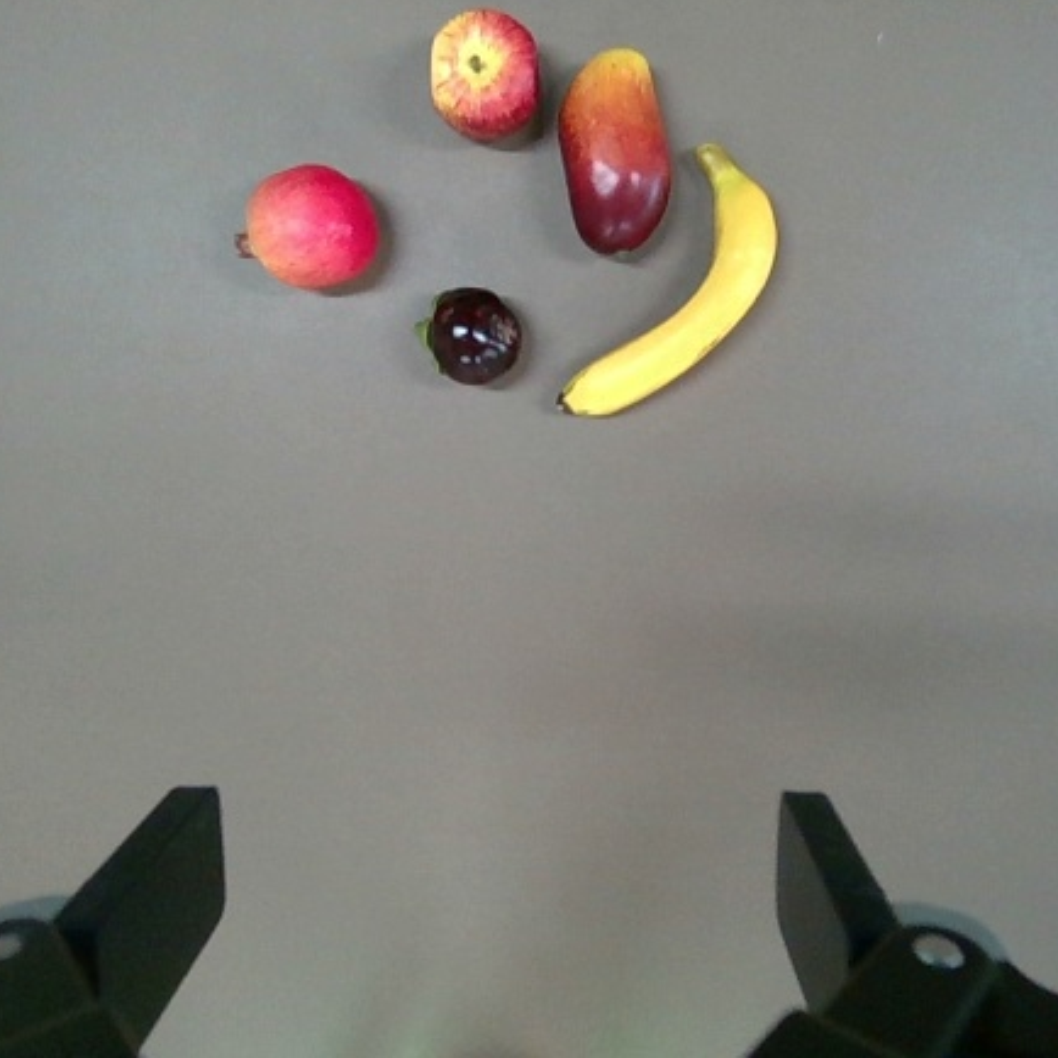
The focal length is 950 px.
Query: what depth is the apple at <483, 52> at
Give it in cm. Round it. Tell me briefly.
Result: The depth is 55 centimetres.
Query: Grasp planning: width of the apple at <483, 52>? Give it in cm. Round it. Tell me briefly.
Result: Looks like 6 centimetres.
